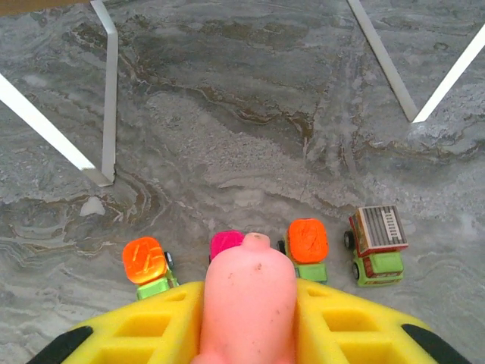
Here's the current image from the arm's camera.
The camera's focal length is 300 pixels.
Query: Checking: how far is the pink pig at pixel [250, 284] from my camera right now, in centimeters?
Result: 7.4cm or so.
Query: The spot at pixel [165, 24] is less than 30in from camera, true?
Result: Yes.
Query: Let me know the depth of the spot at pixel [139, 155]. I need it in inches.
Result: 10.7in, roughly.
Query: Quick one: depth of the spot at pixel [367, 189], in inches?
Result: Roughly 9.6in.
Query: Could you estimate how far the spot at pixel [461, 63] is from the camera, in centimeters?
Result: 20.2cm.
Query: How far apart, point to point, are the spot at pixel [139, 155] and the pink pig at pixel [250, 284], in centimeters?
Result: I'd say 22.5cm.
